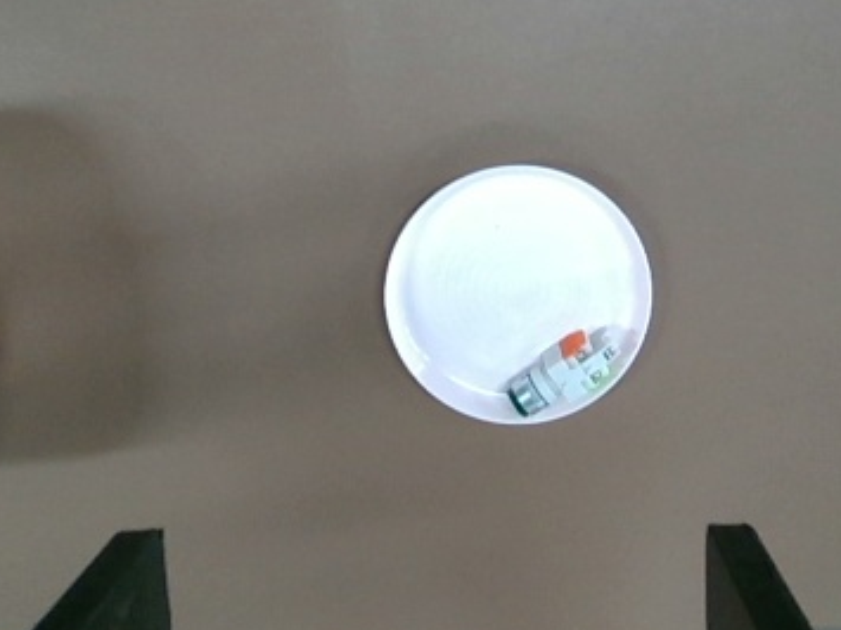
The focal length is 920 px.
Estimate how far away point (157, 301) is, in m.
0.65
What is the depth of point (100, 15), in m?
0.61
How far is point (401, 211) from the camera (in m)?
0.64
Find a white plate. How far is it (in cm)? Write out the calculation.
Location: (522, 254)
Edge pixels: (384, 294), (650, 294)
Apparent size = 650 - 384 = 266 px
Physical size ≈ 18.5 cm
Depth = focal length * physical size / apparent size = 920 * 18.5 / 266 = 64.0 cm
